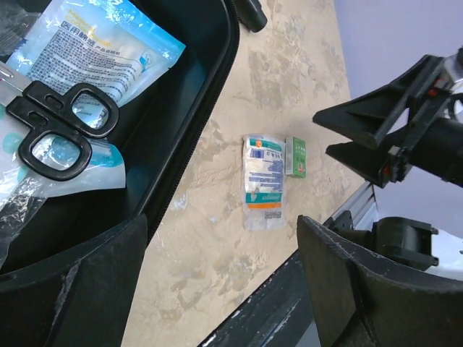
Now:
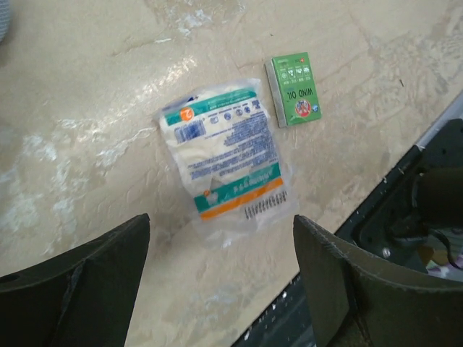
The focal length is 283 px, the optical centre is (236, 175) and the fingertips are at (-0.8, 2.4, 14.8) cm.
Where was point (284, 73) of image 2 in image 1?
[296, 146]
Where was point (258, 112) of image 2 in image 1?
[281, 160]
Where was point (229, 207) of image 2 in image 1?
[259, 207]
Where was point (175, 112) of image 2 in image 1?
[254, 139]
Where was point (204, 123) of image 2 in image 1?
[264, 152]
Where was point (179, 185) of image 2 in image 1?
[242, 181]
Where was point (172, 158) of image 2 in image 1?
[243, 164]
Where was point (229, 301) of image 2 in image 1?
[245, 271]
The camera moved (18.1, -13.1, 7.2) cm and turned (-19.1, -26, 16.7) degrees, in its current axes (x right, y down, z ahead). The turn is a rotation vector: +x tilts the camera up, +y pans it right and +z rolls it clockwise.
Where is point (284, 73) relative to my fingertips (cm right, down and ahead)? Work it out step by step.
In image 1: (296, 146)
Lens distortion: small
Without the rotation = (296, 146) rotated by (19.1, 26, -16.7) degrees = (441, -25)
Disparity in x = 441 - 284 = 157 px
Pixels from centre = 441 - 236 = 205 px
Depth = (focal length × move right - pixels from centre × move ahead) / disparity = (283 × 18.1 - 205 × 7.2) / 157 = (5122.3 - 1476) / 157 = 3646.3 / 157 = 23.2 cm
Right of the camera = (x - centre x) × depth / focal length = (284 - 236) × 23.2 / 283 = 3.9 cm
Down from the camera = (y - centre y) × depth / focal length = (73 - 175) × 23.2 / 283 = -8.4 cm
Offset = (right, down, depth) - fingertips = (3.9, -8.4, 23.2) - (-0.8, 2.4, 14.8) = (4.7, -10.8, 8.4) cm
If I closed now, would that point be between the fingertips? no
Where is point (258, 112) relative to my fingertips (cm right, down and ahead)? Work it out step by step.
In image 1: (281, 160)
Lens distortion: small
Without the rotation = (281, 160) rotated by (19.1, 26, -16.7) degrees = (421, 5)
Disparity in x = 421 - 258 = 163 px
Pixels from centre = 421 - 236 = 185 px
Depth = (focal length × move right - pixels from centre × move ahead) / disparity = (283 × 18.1 - 185 × 7.2) / 163 = (5122.3 - 1332) / 163 = 3790.3 / 163 = 23.3 cm
Right of the camera = (x - centre x) × depth / focal length = (258 - 236) × 23.3 / 283 = 1.8 cm
Down from the camera = (y - centre y) × depth / focal length = (112 - 175) × 23.3 / 283 = -5.2 cm
Offset = (right, down, depth) - fingertips = (1.8, -5.2, 23.3) - (-0.8, 2.4, 14.8) = (2.6, -7.6, 8.5) cm
If I closed now, would that point be between the fingertips? no
